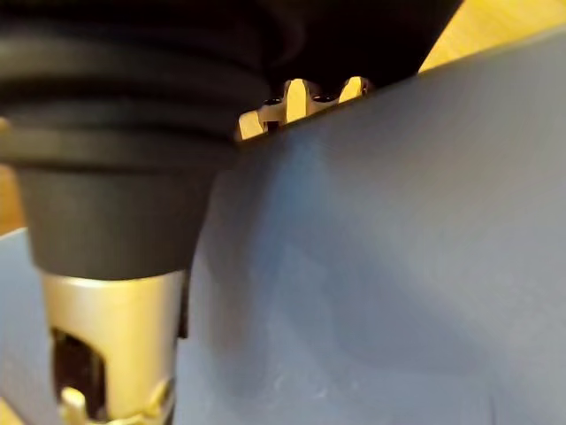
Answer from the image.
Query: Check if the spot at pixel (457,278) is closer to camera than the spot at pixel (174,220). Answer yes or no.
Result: no
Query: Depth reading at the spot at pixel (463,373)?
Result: 13.7 centimeters
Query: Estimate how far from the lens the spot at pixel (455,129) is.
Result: 12.4 centimeters
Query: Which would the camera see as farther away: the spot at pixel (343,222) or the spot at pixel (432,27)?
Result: the spot at pixel (343,222)
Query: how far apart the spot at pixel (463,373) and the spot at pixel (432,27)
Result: 15.8 centimeters
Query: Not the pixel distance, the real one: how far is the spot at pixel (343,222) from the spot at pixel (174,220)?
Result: 9.9 centimeters
